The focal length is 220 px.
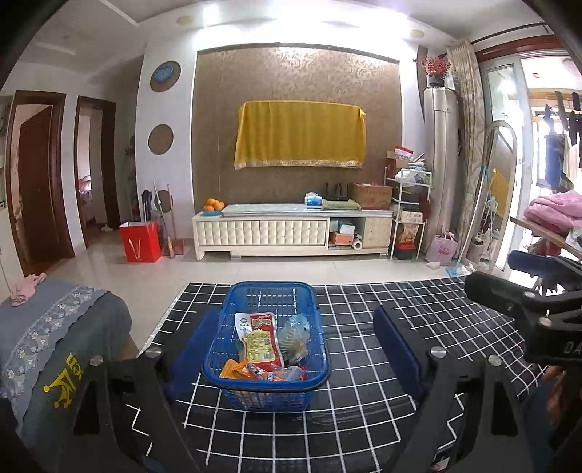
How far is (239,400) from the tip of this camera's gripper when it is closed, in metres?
0.255

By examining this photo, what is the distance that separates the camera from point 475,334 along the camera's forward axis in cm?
42.0

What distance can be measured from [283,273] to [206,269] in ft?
2.056

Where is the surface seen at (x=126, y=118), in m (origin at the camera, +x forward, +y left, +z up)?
(2.159, 2.442, 1.839)

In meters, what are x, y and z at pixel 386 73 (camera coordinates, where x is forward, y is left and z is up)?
(1.609, -0.928, 1.720)

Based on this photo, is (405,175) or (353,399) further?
(405,175)

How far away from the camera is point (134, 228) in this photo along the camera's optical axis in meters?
1.594

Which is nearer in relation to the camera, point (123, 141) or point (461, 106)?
point (461, 106)

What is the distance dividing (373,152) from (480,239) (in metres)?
1.549

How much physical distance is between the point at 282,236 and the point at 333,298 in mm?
1208

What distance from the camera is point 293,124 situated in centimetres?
172.9

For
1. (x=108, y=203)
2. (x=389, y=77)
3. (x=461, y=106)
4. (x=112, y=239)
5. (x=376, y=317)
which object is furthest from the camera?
(x=108, y=203)

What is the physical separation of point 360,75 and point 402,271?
1.878 metres

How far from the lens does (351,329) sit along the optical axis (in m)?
0.506

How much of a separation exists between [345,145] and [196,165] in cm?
138.5

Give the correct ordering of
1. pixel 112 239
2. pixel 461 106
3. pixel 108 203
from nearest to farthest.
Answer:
1. pixel 461 106
2. pixel 112 239
3. pixel 108 203

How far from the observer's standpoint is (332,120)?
1.732m

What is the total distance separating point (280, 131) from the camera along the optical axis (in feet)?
5.724

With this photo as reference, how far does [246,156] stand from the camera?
1805 millimetres

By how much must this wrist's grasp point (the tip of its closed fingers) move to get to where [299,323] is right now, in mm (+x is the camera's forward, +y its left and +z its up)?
(281, -10, -118)

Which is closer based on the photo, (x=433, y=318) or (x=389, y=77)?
(x=433, y=318)

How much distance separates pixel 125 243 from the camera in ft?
5.352

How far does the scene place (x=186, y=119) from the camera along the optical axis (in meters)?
1.682

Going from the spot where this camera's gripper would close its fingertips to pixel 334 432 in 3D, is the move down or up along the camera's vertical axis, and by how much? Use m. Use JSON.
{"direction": "down", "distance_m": 0.268}

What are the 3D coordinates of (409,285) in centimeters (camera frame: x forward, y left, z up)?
(68.4, -39.5, -14.2)

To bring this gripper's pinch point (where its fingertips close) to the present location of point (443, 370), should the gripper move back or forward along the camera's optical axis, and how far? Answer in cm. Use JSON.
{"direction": "back", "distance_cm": 7.3}

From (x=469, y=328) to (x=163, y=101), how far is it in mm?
2663
